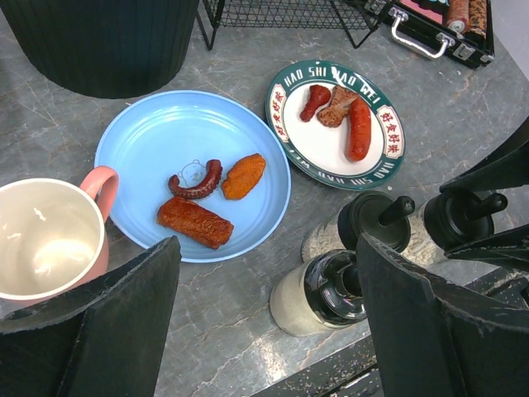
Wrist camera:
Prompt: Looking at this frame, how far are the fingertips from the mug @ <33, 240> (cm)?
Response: About 23.2 cm

